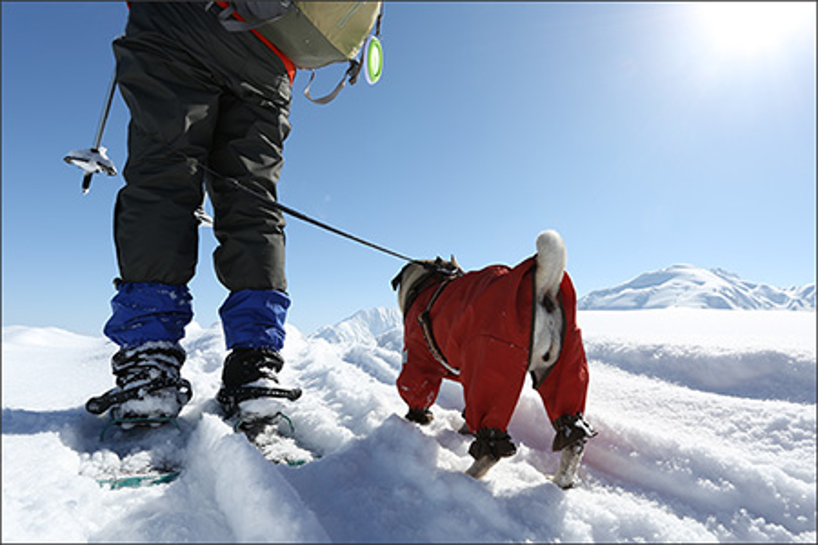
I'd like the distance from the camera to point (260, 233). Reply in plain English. 1204 millimetres or so.
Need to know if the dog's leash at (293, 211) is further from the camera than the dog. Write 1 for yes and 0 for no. 1
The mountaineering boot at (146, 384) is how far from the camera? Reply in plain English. That's 1027 millimetres.
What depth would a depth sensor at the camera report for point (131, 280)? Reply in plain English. I'd say 1072 millimetres.
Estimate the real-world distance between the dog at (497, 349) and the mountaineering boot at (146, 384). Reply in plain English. Close to 737 millimetres.
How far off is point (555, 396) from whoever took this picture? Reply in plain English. Roughly 1072 millimetres from the viewpoint.
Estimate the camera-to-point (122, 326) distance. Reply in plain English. Roughly 1060 millimetres from the viewpoint.
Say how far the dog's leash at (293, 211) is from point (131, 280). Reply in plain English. Close to 397 millimetres.
